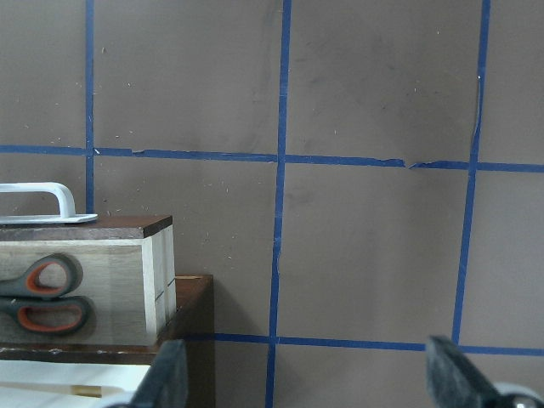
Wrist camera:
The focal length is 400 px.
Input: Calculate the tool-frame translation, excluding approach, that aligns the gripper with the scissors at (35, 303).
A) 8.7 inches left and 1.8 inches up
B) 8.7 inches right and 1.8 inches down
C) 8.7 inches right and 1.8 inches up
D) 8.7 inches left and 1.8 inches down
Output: D
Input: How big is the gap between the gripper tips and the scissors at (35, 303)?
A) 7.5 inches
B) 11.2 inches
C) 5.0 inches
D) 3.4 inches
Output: B
